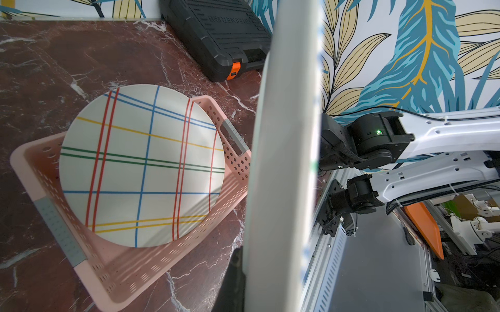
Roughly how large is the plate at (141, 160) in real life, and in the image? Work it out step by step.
Real span ≈ 24.1 cm
Edge pixels: (142, 84), (142, 246)
Apparent span = 246 - 84 = 162 px
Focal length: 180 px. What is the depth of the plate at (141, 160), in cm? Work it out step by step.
Distance = focal length × real span / apparent span = 180 × 24.1 / 162 = 26.8 cm
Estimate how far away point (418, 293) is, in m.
0.622
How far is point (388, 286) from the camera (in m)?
0.553
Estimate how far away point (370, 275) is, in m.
0.533
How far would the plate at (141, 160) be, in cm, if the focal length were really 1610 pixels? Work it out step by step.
Distance = focal length × real span / apparent span = 1610 × 24.1 / 162 = 239.5 cm
